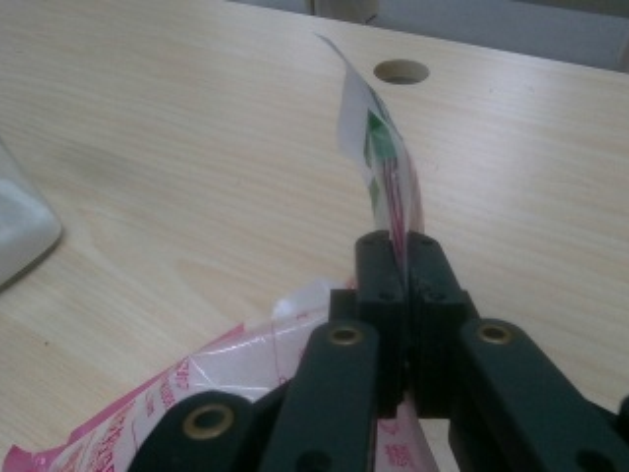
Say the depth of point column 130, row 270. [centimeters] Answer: 24.3 cm
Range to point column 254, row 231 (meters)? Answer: 0.257 m
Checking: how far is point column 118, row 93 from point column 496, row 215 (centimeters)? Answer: 33.1 cm
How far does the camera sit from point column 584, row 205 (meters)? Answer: 0.250 m
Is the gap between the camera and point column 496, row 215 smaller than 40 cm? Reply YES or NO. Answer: YES
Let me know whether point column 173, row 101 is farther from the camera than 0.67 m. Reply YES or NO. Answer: NO
